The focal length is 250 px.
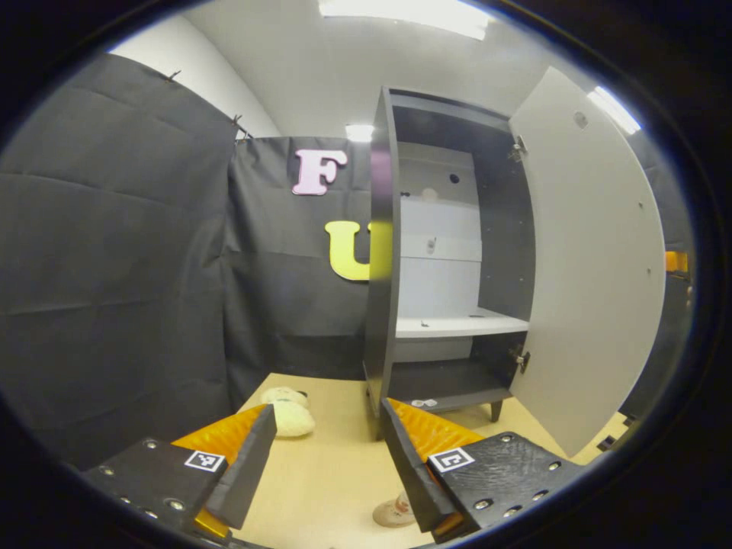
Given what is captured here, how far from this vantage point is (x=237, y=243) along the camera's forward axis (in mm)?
285

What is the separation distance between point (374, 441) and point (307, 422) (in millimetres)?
54

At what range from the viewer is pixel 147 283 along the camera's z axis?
0.168 m

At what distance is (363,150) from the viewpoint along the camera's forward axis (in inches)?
14.94

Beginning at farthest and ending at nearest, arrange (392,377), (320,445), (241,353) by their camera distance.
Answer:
(241,353), (392,377), (320,445)

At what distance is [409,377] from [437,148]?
0.834 ft

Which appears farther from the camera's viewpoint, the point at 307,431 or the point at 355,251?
the point at 355,251

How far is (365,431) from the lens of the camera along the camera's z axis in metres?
0.155

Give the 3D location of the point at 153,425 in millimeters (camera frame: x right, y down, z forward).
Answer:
(-216, 189, 134)

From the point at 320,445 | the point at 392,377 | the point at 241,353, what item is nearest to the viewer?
the point at 320,445

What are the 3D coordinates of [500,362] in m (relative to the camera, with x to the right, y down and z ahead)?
(0.117, 0.081, 0.172)

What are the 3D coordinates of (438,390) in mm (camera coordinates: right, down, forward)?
(59, 98, 161)

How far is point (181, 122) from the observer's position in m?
0.193

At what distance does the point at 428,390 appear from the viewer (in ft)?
0.532

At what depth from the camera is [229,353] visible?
26.0cm

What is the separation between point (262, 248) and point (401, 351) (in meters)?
0.217

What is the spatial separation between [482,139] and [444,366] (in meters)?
0.248

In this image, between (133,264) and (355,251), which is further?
(355,251)

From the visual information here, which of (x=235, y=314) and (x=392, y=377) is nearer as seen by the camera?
(x=392, y=377)

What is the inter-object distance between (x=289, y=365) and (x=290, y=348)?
27mm

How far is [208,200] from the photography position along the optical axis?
0.259 m

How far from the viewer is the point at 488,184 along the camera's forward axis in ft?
0.675

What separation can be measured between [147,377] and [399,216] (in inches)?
10.96
